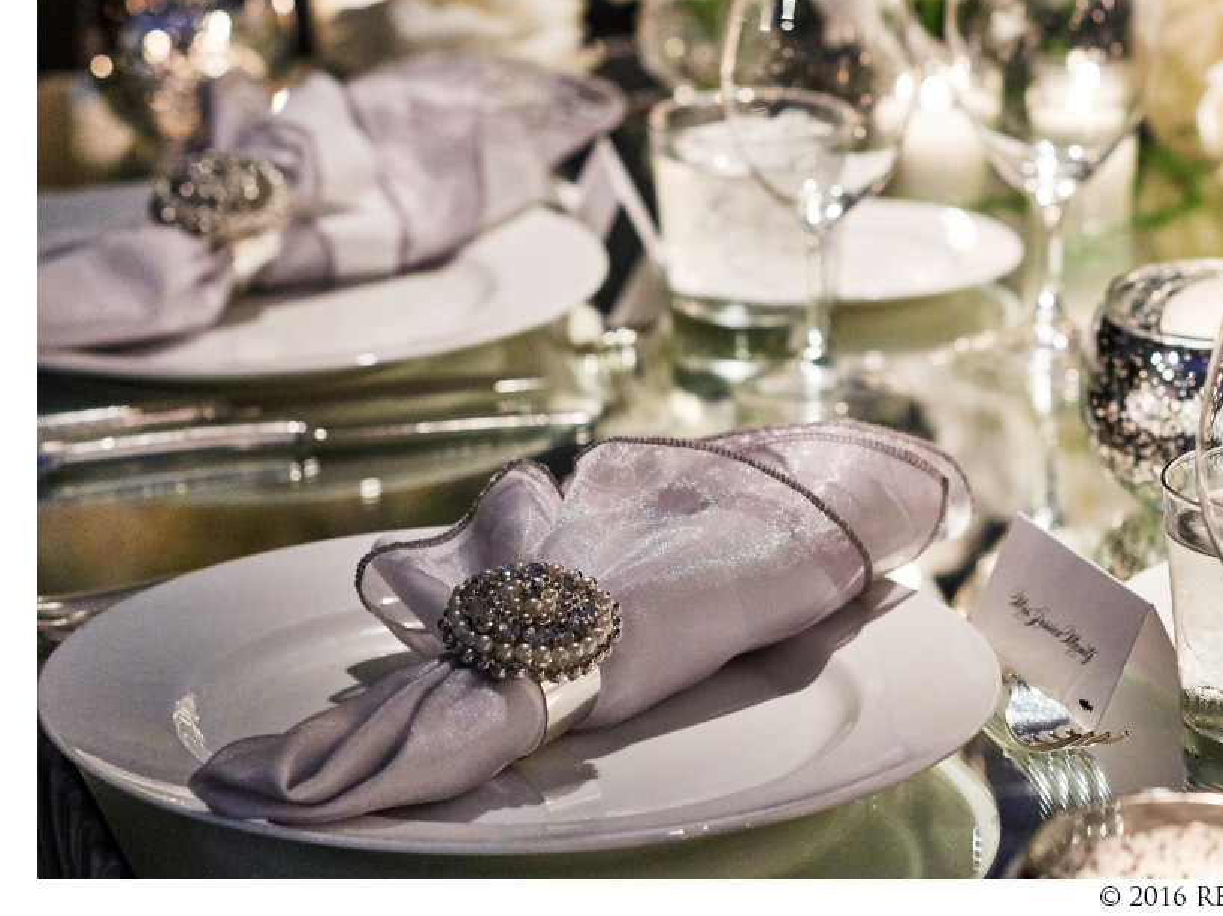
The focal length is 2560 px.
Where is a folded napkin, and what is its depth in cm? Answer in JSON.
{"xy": [663, 571], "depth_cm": 70.3}
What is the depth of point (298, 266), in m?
1.04
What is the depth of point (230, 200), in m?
1.00
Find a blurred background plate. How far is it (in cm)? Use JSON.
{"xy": [376, 313], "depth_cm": 103.2}
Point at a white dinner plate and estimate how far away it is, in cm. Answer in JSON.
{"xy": [555, 792], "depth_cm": 67.1}
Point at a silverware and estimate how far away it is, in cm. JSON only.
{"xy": [290, 437], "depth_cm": 93.7}
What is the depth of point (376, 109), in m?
1.11
